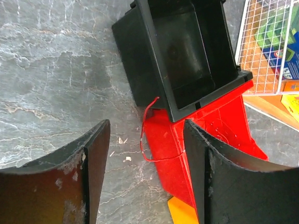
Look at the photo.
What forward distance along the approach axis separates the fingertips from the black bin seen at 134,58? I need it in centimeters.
8.7 cm

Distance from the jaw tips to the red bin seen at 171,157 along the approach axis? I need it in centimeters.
1.1 cm

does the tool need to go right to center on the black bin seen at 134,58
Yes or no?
No

